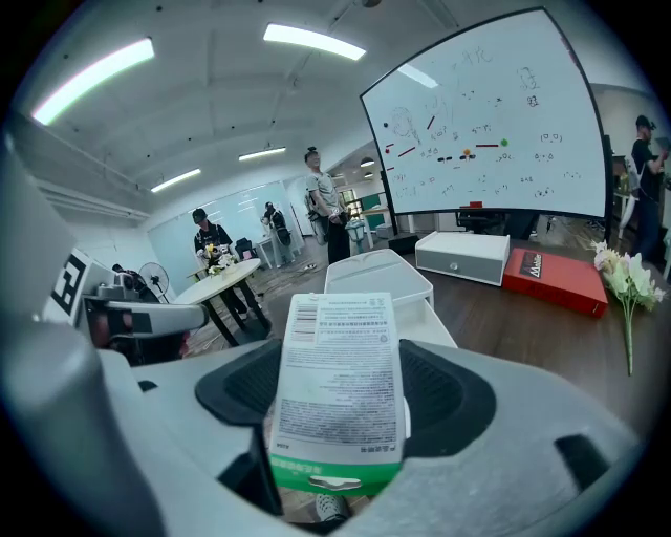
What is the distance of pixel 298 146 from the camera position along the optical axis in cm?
440.7

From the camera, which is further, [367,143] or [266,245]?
[266,245]

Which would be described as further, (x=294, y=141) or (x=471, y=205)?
(x=294, y=141)

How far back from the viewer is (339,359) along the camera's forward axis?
7.9 cm

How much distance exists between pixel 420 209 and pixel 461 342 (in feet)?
2.785

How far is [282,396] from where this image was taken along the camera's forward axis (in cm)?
7.0

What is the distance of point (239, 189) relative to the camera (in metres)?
3.972

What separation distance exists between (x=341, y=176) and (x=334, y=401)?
205.54 inches

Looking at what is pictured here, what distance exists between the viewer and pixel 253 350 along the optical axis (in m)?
0.068

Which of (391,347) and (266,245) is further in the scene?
(266,245)

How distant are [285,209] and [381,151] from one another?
14.732 feet

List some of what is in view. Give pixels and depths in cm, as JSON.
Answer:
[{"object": "package", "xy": [341, 377], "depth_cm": 7.5}]

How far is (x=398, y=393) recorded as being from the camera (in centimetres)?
6.8

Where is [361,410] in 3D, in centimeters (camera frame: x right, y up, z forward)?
(1.2, -7.4, 6.3)

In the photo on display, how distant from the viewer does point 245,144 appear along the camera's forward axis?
3.369m

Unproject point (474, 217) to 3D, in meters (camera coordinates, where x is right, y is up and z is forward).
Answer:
(1.147, 0.394, 1.062)

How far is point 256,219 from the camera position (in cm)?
444.0

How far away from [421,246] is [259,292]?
117.05 inches
